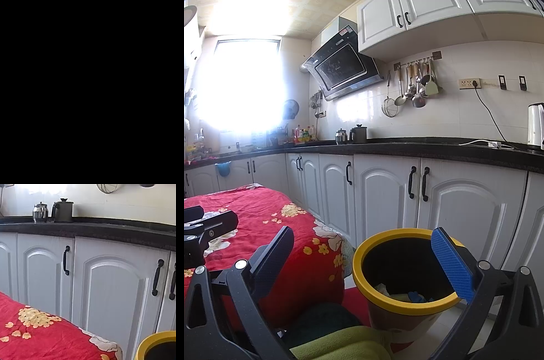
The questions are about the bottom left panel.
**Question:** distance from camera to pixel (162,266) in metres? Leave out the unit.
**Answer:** 0.66

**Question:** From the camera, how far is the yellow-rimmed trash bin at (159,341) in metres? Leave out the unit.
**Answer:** 0.46

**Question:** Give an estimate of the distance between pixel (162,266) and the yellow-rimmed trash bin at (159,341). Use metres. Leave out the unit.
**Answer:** 0.29

